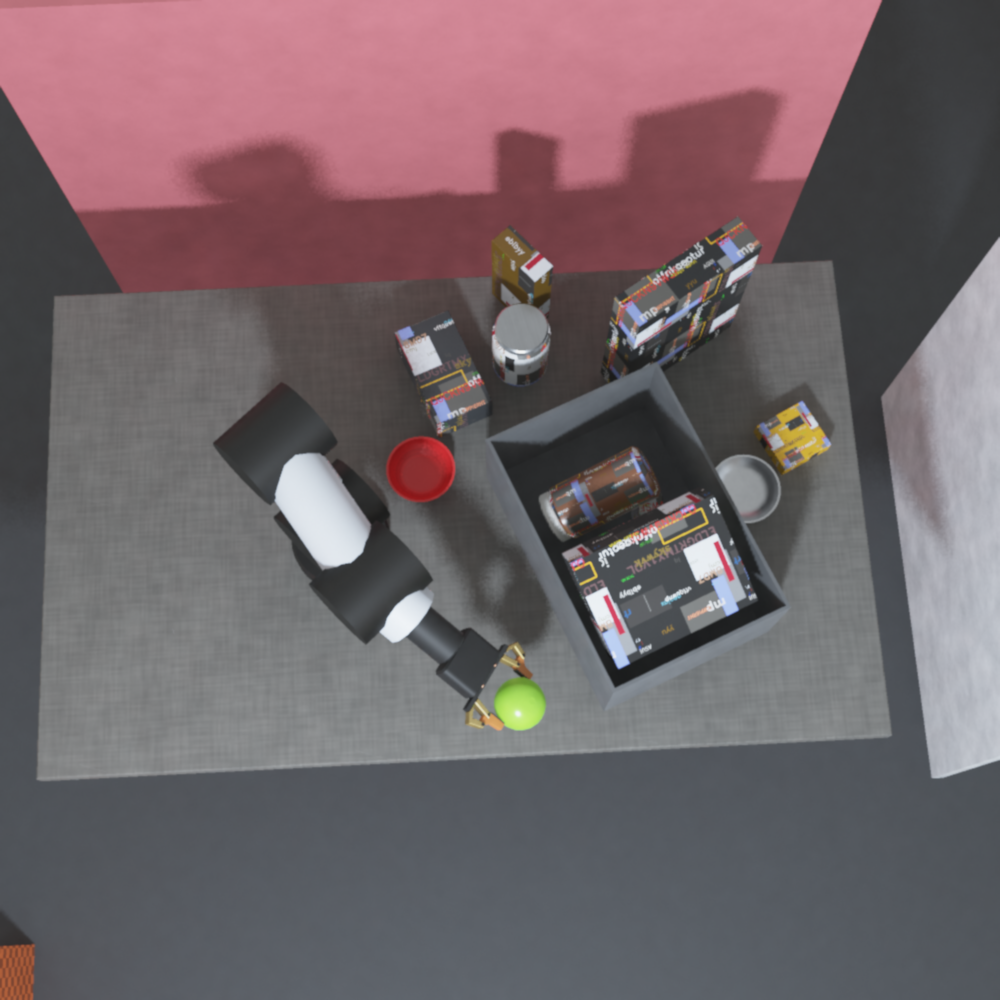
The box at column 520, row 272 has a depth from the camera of 202 cm.
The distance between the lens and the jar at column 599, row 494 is 195 cm.
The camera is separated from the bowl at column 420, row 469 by 211 cm.
